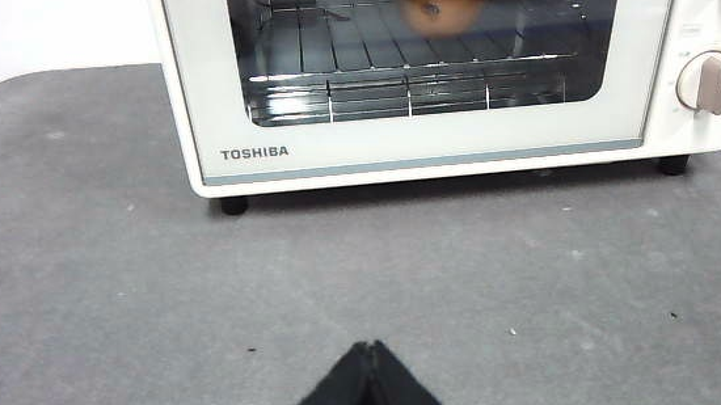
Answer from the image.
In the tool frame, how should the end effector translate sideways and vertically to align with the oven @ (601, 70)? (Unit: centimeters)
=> 14.4 centimeters right; 4.0 centimeters up
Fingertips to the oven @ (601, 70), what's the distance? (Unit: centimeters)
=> 31.7 centimeters
